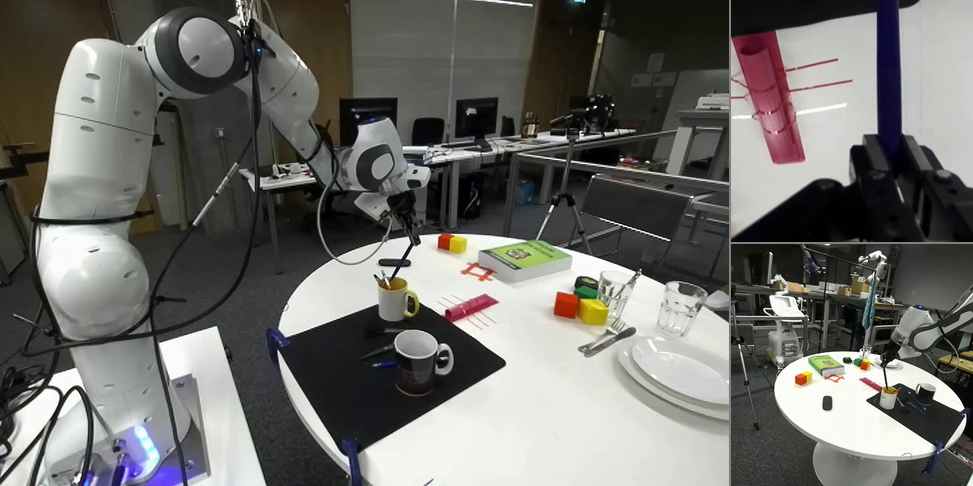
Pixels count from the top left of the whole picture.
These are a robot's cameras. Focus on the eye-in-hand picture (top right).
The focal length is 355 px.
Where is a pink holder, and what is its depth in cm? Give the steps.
Position in the image: (768, 99)
Edge pixels: (752, 103), (790, 93)
Size in pixels = sqrt((790 - 752)^2 + (103 - 93)^2) = 39 px
Real size ≈ 4.4 cm
Depth = focal length * real size / size in pixels = 355 * 4.4 / 39 = 40.1 cm
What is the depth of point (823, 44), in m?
0.356
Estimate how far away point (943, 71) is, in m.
0.381
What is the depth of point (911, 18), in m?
0.339
